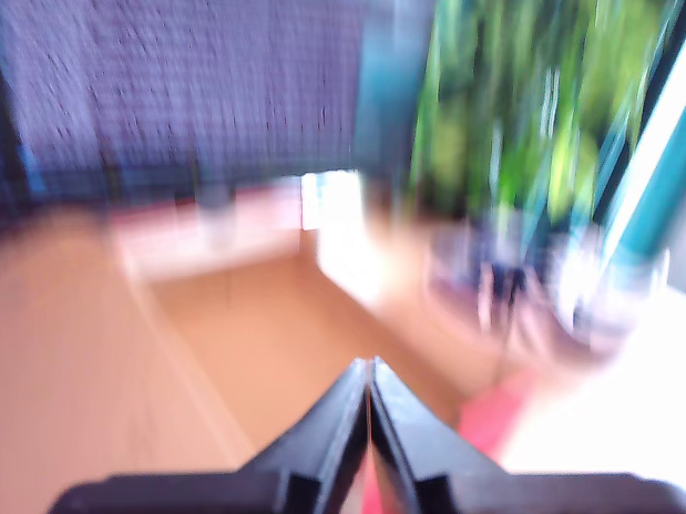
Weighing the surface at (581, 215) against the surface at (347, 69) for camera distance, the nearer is the surface at (347, 69).
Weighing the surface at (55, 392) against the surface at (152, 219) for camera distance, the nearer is the surface at (55, 392).
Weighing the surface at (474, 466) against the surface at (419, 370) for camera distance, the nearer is the surface at (474, 466).
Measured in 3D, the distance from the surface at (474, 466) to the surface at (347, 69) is 564 mm.
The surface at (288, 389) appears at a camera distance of 477 mm.
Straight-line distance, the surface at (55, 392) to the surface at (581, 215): 751 mm.
